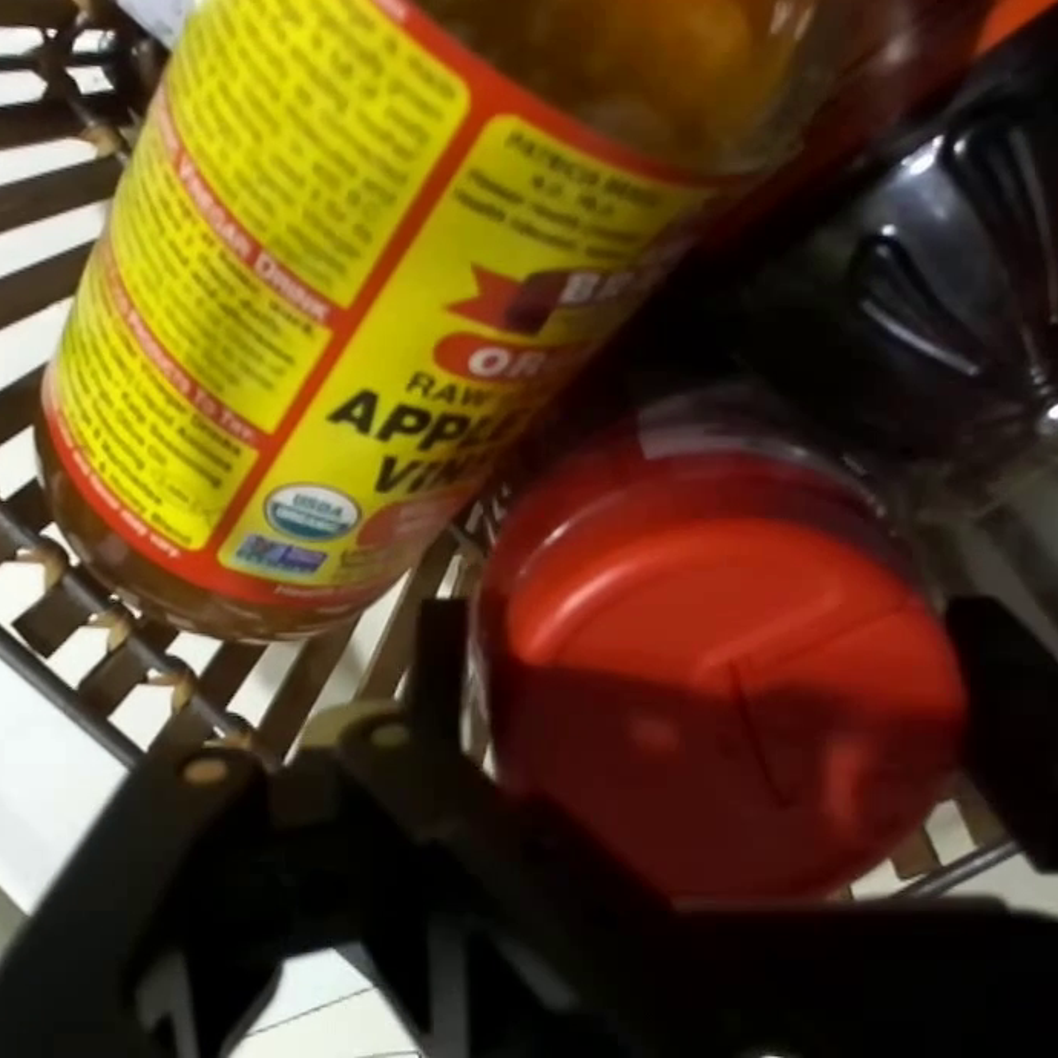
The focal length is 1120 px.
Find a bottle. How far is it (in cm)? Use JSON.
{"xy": [457, 132], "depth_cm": 11.4}
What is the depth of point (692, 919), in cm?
8.6
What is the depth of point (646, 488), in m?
0.147
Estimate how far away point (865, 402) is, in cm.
17.5
